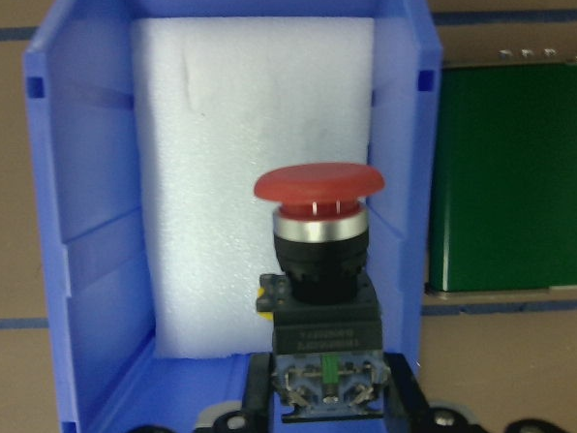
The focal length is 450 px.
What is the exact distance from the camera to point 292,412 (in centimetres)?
12.9

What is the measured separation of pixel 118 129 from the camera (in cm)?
30.5

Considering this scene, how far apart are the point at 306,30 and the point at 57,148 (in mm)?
183

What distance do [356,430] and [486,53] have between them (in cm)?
32.5

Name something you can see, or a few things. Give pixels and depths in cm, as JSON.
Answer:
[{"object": "red button", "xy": [319, 230], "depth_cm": 12.4}, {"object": "foam", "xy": [222, 132], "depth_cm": 32.7}]

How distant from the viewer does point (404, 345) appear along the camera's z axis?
0.795 ft

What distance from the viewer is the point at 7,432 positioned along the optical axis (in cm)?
40.5

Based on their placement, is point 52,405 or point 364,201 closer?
point 364,201

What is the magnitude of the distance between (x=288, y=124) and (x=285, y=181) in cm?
20.7

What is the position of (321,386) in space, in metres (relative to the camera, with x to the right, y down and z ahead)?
(0.010, 0.050, 0.132)

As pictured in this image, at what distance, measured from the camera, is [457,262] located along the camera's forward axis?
11.84 inches

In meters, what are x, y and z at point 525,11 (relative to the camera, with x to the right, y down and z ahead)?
(0.179, -0.155, 0.339)

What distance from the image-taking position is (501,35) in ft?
1.12

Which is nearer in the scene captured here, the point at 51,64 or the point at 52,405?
the point at 51,64

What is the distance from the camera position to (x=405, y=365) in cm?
13.7

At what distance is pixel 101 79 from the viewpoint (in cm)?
28.1

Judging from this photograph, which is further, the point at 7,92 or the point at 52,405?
the point at 52,405

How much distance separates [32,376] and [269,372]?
0.35 m
